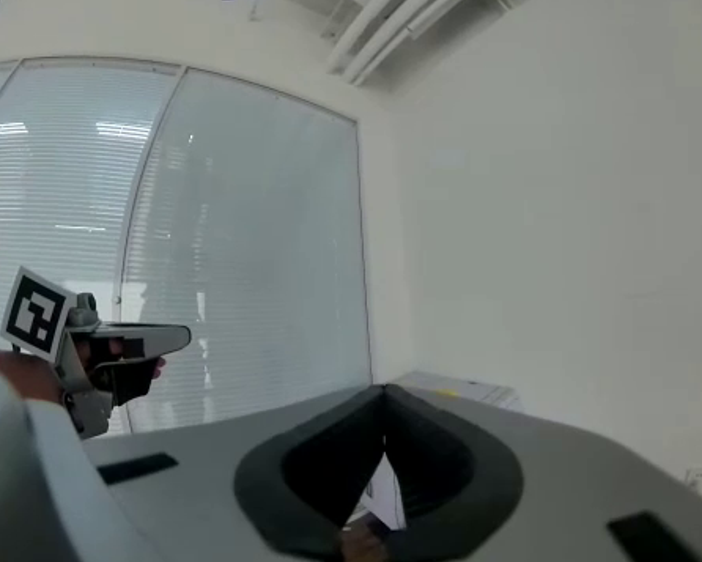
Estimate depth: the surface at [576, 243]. 58.8 centimetres
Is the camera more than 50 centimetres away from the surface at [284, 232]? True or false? true
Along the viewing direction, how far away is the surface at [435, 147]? 114.9 centimetres
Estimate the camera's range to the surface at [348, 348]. 112.3 centimetres
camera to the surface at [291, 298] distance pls 103.5 centimetres
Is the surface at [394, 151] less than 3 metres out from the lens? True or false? true
